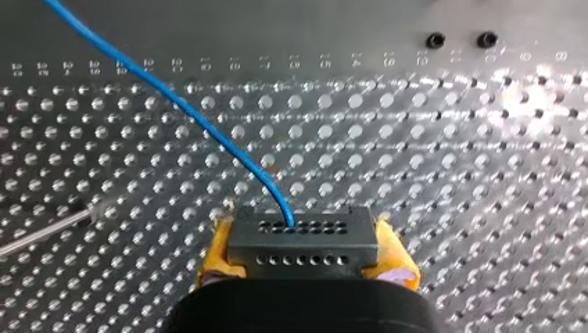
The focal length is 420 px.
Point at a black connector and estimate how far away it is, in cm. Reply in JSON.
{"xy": [305, 236], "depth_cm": 12.2}
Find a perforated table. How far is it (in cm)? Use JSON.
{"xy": [450, 172], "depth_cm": 27.3}
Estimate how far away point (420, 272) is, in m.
0.29
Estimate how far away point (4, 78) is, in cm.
30.1
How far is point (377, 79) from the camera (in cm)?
26.6
